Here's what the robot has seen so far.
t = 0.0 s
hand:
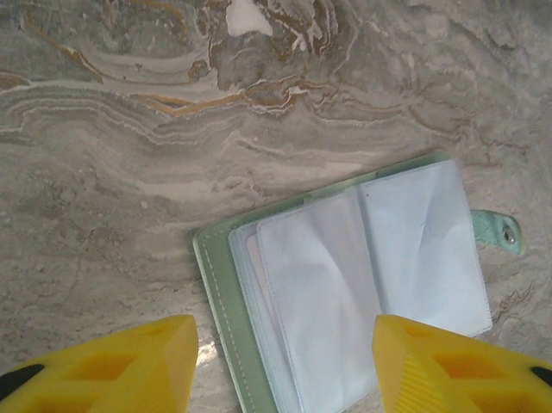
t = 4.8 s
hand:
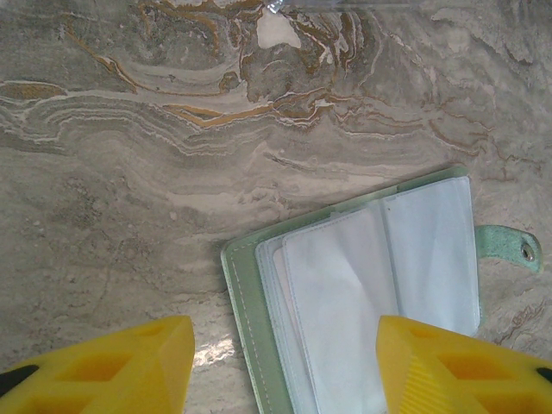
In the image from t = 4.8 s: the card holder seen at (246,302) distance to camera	136 mm
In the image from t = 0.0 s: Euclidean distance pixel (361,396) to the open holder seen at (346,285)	64 mm
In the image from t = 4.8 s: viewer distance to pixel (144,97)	118 mm
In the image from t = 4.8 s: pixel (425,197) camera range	183 mm
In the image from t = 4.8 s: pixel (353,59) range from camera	166 mm
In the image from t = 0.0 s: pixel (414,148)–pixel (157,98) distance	143 mm
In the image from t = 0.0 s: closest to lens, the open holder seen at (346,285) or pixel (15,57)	Pixel (15,57)
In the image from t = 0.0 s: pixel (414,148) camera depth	198 mm
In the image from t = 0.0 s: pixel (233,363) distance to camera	141 mm
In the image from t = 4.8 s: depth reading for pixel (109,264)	113 mm
